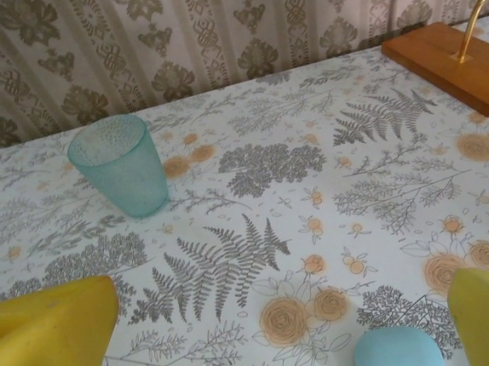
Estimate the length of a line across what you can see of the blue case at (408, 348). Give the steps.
Real size ≈ 5.7 cm
Edge pixels: (355, 348), (439, 348)
Size in pixels = 439 - 355 = 84 px
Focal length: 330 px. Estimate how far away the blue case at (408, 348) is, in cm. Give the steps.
Distance from the camera = focal length * real size / size in pixels = 330 * 5.7 / 84 = 22.4 cm
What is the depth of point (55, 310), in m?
0.07
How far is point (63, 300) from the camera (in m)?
0.08
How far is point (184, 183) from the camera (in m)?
0.40
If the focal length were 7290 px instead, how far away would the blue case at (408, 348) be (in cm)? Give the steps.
Distance from the camera = focal length * real size / size in pixels = 7290 * 5.7 / 84 = 494.7 cm
